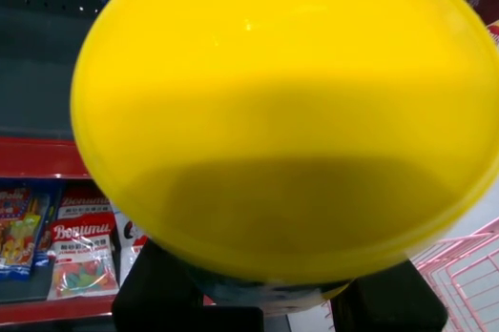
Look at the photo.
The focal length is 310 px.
**Report the longest visible dimension of the red potato-chip bag at pixel column 84, row 278.
a) 0.16m
b) 0.24m**
a

**Find the depth of the red potato-chip bag at pixel column 84, row 278.
a) 1.33m
b) 0.62m
c) 0.29m
d) 0.13m**
b

